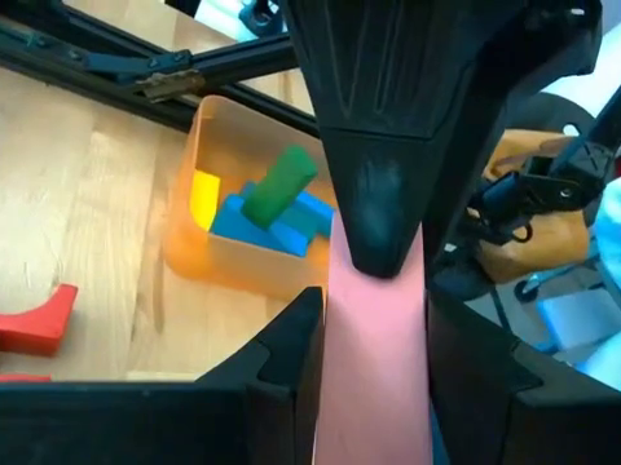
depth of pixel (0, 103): 285 millimeters
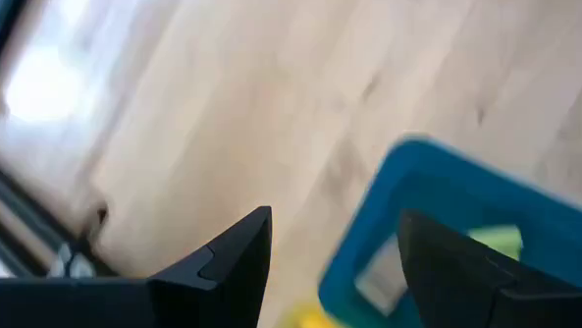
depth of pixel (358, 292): 250 millimeters
